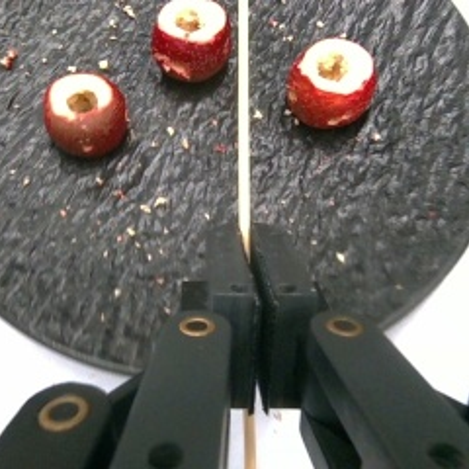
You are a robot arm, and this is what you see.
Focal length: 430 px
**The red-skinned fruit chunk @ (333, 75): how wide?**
about 3.0 centimeters

